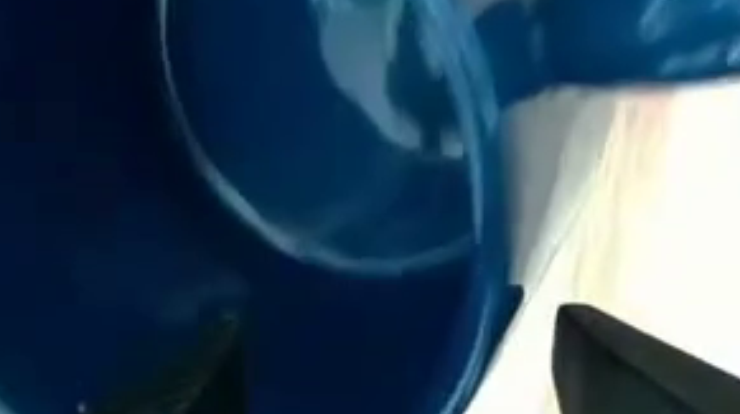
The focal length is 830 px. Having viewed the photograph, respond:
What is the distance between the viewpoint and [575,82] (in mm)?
90

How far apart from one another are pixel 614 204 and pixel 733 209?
38mm

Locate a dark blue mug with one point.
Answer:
(169, 118)

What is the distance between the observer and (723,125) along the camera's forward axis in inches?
10.71

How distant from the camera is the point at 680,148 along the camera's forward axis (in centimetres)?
27.9

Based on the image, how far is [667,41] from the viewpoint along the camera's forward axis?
0.08m

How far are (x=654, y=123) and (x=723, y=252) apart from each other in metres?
0.05

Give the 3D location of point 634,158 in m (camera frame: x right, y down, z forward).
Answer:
(0.090, -0.017, 0.285)

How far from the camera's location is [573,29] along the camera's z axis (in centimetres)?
8.6

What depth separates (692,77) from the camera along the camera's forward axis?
0.267 feet

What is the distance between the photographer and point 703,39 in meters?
0.08

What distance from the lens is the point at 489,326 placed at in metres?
0.10

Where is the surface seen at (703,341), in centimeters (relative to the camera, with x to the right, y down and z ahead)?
(11.7, 4.7, 29.5)
